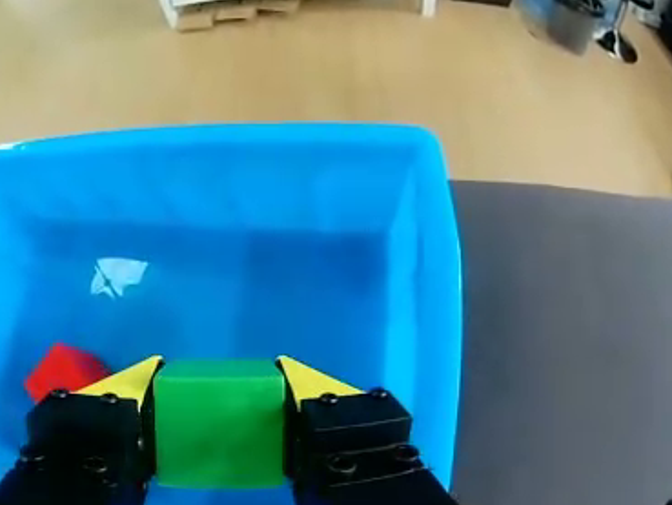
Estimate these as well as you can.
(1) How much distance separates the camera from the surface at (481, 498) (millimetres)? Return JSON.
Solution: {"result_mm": 145}
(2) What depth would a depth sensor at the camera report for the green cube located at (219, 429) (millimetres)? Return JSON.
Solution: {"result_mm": 87}
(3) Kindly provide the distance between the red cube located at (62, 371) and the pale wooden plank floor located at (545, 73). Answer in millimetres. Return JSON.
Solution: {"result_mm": 1610}
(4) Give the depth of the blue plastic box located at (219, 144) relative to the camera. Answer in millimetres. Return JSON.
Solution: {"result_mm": 132}
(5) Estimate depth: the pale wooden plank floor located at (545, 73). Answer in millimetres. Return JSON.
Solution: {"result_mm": 1215}
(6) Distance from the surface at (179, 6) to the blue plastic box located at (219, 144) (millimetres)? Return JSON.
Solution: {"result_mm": 1622}
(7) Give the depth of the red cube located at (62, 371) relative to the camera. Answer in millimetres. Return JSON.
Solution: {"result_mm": 132}
